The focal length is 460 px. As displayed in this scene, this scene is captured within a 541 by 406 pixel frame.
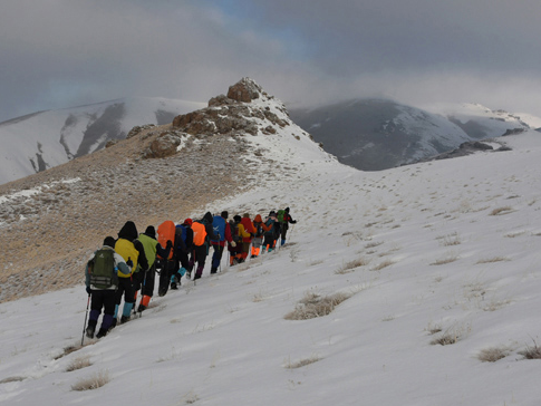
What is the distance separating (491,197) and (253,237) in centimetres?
796

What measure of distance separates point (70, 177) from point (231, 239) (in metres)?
28.9

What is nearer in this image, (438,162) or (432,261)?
(432,261)

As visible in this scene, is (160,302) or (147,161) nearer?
(160,302)

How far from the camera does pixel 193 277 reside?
14375mm

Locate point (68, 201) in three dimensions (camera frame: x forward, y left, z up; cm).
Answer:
(3432, 1568, 18)

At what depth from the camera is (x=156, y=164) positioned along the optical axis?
42.4 metres

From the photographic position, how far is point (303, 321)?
6.61 metres

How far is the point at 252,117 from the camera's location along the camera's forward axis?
176ft

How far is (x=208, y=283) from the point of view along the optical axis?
12437 millimetres

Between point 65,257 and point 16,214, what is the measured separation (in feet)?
41.9

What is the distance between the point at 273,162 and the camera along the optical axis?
4461cm

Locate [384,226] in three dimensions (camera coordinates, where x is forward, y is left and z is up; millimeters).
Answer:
(15953, -3613, -851)

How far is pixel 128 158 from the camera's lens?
44078 mm

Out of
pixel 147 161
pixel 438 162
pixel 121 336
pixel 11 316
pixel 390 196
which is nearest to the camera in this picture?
pixel 121 336

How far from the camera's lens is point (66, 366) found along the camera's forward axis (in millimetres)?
6565

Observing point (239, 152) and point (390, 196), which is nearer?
point (390, 196)

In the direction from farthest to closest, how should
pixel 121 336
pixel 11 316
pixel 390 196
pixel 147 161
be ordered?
pixel 147 161 > pixel 390 196 > pixel 11 316 > pixel 121 336

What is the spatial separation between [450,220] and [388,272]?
6.02 metres

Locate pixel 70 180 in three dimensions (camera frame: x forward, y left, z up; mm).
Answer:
(38664, 17375, 2031)

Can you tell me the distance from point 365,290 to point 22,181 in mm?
40065

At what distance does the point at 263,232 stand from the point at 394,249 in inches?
278

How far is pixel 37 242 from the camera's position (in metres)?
27.3
